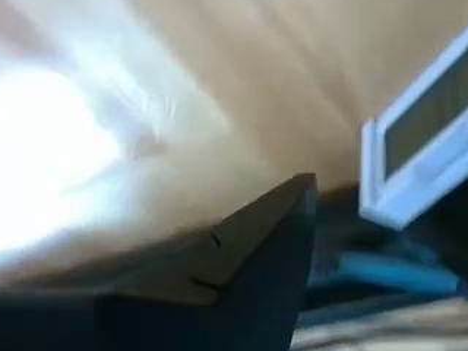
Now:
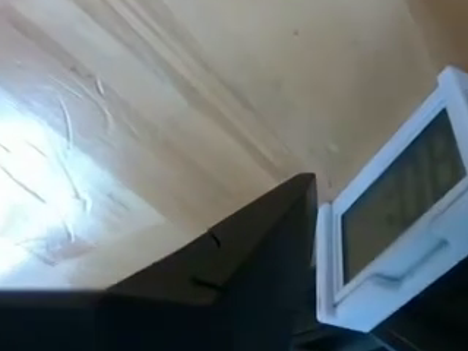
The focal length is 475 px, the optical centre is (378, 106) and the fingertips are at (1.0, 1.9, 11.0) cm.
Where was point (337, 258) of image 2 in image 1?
[379, 162]
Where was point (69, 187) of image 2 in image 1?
[157, 91]
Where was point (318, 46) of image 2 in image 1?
out of view
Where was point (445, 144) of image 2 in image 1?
out of view
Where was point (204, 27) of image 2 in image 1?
out of view
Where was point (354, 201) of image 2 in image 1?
[397, 116]
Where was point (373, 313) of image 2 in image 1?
[409, 206]
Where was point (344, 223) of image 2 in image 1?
[387, 135]
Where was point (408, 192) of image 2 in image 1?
[446, 106]
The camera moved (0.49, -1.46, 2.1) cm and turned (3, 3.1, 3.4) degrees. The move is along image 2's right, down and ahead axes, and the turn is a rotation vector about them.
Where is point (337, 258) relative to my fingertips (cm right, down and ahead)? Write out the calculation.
In image 1: (379, 162)
Lens distortion: small
Corrected for the turn = (379, 162) rotated by (-3, -3.1, -3.4) degrees = (357, 188)
Shift in y = 188 - 258 = -70 px
Pixels from centre = 188 - 106 = 82 px
Depth = (focal length * move down - pixels from centre * move ahead) / shift = (475 * (-1.46) - 82 * 2.1) / (-70) = (-693.5 - 172.2) / (-70) = -865.7 / (-70) = 12.4 cm
Right of the camera = (x - centre x) * depth / focal length = (337 - 378) * 12.4 / 475 = -1.1 cm
Down from the camera = (y - centre y) * depth / focal length = (258 - 106) * 12.4 / 475 = 4.0 cm
From the fingertips = (right, down, depth) - fingertips = (-1.1, 4.0, 12.4) - (1.0, 1.9, 11.0) = (-2.1, 2.1, 1.4) cm
If I closed now, would that point be between the fingertips? no
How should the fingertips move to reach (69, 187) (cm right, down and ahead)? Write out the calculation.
In image 1: (157, 91)
Lens distortion: small
Corrected for the turn = (157, 91) rotated by (-3, -3.1, -3.4) degrees = (125, 130)
Shift in y = 130 - 187 = -57 px
Pixels from centre = 130 - 106 = 24 px
Depth = (focal length * move down - pixels from centre * move ahead) / shift = (475 * (-1.46) - 24 * 2.1) / (-57) = (-693.5 - 50.4) / (-57) = -743.9 / (-57) = 13.1 cm
Right of the camera = (x - centre x) * depth / focal length = (69 - 378) * 13.1 / 475 = -8.5 cm
Down from the camera = (y - centre y) * depth / focal length = (187 - 106) * 13.1 / 475 = 2.2 cm
From the fingertips = (right, down, depth) - fingertips = (-8.5, 2.2, 13.1) - (1.0, 1.9, 11.0) = (-9.5, 0.3, 2.1) cm
If I closed now, would that point be between the fingertips? no
